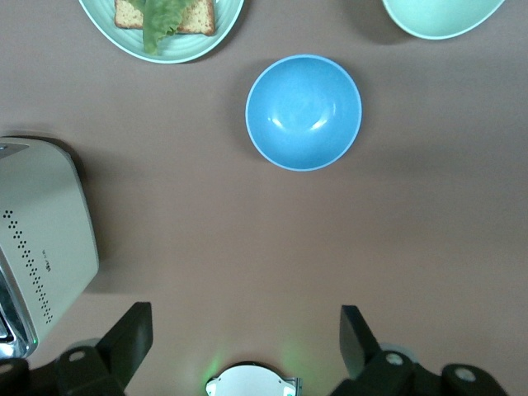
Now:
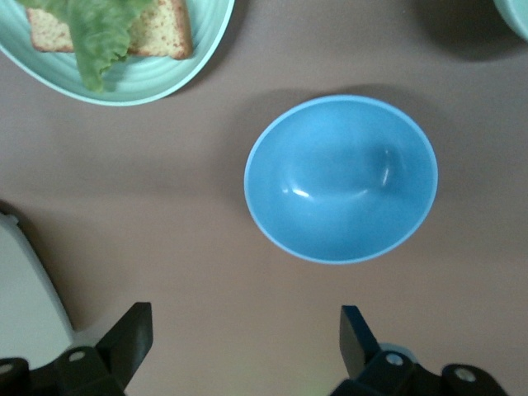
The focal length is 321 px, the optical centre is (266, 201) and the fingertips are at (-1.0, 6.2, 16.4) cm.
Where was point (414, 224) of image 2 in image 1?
[347, 144]
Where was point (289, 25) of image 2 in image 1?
[274, 18]
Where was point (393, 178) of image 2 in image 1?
[335, 114]
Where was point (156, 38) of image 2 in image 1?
[194, 20]
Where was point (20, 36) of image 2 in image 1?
[105, 19]
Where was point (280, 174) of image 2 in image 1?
[266, 110]
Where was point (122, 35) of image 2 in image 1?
[177, 16]
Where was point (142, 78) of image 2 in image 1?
[180, 48]
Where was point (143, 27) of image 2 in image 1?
[187, 14]
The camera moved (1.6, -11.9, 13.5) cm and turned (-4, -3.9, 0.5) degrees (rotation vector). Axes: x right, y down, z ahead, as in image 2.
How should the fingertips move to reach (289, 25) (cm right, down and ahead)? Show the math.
In image 1: (274, 18)
Lens distortion: small
With the camera's turn undone = (274, 18) rotated by (4, 3.9, -0.5) degrees = (295, -14)
Parallax in y = -14 - 25 = -39 px
Pixels from centre = -14 - 201 = -215 px
Depth = (focal length * move down - pixels from centre * move ahead) / parallax = (321 * (-11.9) - (-215) * 13.5) / (-39) = (-3819.9 - (-2902.5)) / (-39) = -917.4 / (-39) = 23.5 cm
Right of the camera = (x - centre x) * depth / focal length = (289 - 266) * 23.5 / 321 = 1.7 cm
Down from the camera = (y - centre y) * depth / focal length = (25 - 201) * 23.5 / 321 = -12.9 cm
From the fingertips = (right, down, depth) - fingertips = (1.7, -12.9, 23.5) - (-1.0, 6.2, 16.4) = (2.7, -19.1, 7.1) cm
Between the fingers? no
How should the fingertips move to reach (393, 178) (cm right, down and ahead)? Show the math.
In image 1: (335, 114)
Lens distortion: small
With the camera's turn undone = (335, 114) rotated by (4, 3.9, -0.5) degrees = (359, 87)
Parallax in y = 87 - 178 = -91 px
Pixels from centre = 87 - 201 = -114 px
Depth = (focal length * move down - pixels from centre * move ahead) / parallax = (321 * (-11.9) - (-114) * 13.5) / (-91) = (-3819.9 - (-1539)) / (-91) = -2280.9 / (-91) = 25.1 cm
Right of the camera = (x - centre x) * depth / focal length = (393 - 266) * 25.1 / 321 = 9.9 cm
Down from the camera = (y - centre y) * depth / focal length = (178 - 201) * 25.1 / 321 = -1.8 cm
From the fingertips = (right, down, depth) - fingertips = (9.9, -1.8, 25.1) - (-1.0, 6.2, 16.4) = (10.9, -8.0, 8.7) cm
Between the fingers? no
